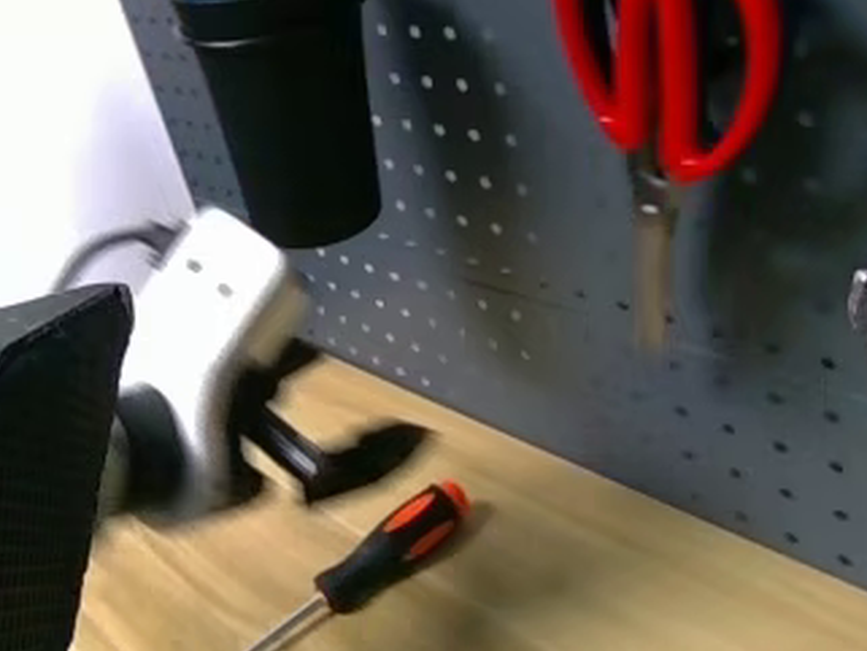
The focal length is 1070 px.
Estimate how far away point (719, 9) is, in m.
0.33
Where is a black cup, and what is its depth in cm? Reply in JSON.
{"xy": [282, 49], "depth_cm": 42.1}
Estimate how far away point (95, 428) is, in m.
0.09
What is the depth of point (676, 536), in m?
0.46
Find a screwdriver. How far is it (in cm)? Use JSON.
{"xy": [401, 547], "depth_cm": 50.6}
